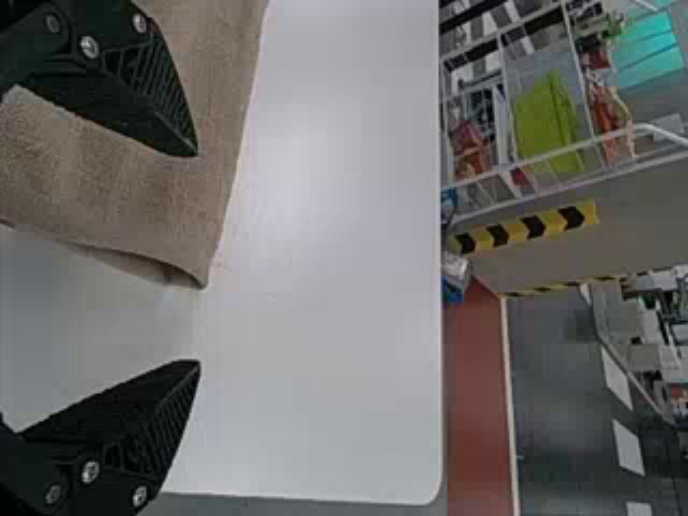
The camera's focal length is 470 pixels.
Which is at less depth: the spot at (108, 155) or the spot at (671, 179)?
The spot at (108, 155)

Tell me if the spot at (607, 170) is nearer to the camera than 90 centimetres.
No

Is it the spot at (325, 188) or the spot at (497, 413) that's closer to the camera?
The spot at (325, 188)

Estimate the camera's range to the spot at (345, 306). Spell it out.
Forty-two centimetres

